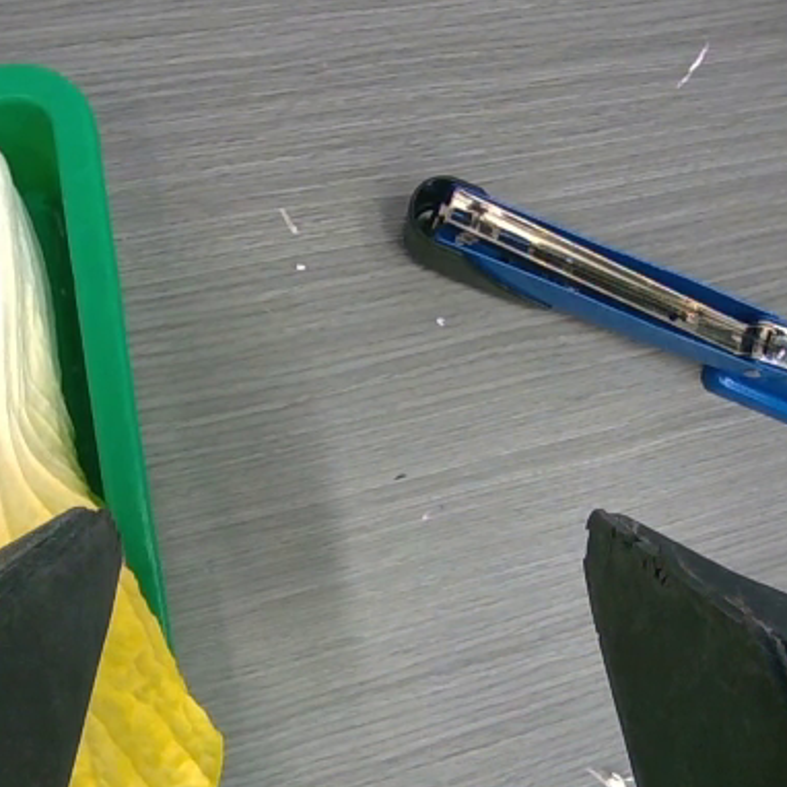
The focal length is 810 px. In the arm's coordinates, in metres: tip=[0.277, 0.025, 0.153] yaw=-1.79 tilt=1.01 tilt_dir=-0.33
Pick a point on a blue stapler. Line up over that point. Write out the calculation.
Blue stapler: pixel (765, 363)
Spot straight below the gripper: (283, 530)
Error right in the image ≈ 0.178 m
Error up in the image ≈ 0.061 m
Image right, in the arm's axes = (cos(yaw), sin(yaw)) = (cos(-1.79), sin(-1.79)) = (-0.217, -0.976)
Image up, in the arm's axes = (-sin(yaw), cos(yaw)) = (0.976, -0.217)
Move = error right · image right + error up · image up = 0.178 · (-0.217, -0.976) + 0.061 · (0.976, -0.217) = (0.021, -0.187) m
Target = tip + move = (0.277, 0.025) + (0.021, -0.187) = (0.298, -0.162) m
Distance to move = √(0.021² + (-0.187)²) = 0.188 m
Lined up before the move (within 0.02 m)? 0.188 ≥ 0.02, so no
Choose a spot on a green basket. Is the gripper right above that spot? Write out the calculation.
Green basket: pixel (19, 108)
Spot straight below the gripper: (283, 530)
Error right in the image ≈ -0.080 m
Error up in the image ≈ 0.116 m
Image right, in the arm's axes = (cos(yaw), sin(yaw)) = (cos(-1.79), sin(-1.79)) = (-0.217, -0.976)
Image up, in the arm's axes = (-sin(yaw), cos(yaw)) = (0.976, -0.217)
Move = error right · image right + error up · image up = -0.080 · (-0.217, -0.976) + 0.116 · (0.976, -0.217) = (0.131, 0.053) m
Target = tip + move = (0.277, 0.025) + (0.131, 0.053) = (0.408, 0.078) m
Distance to move = √(0.131² + 0.053²) = 0.141 m
Lined up (within 0.02 m)? 0.141 ≥ 0.02, so no
